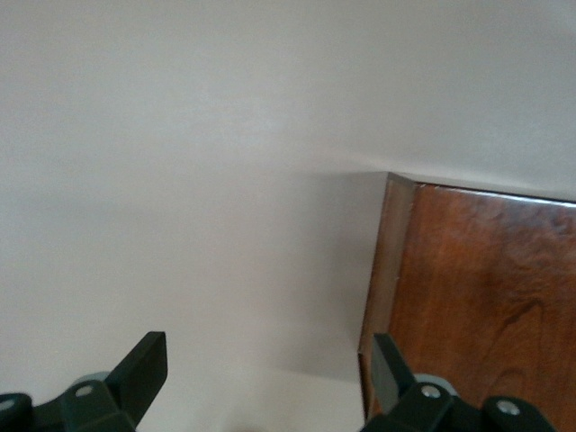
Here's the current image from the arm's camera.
In the gripper's forward direction, the gap from the tips to the box at [476, 297] measures 0.232 m.
The box at [476, 297] lies to the gripper's right.
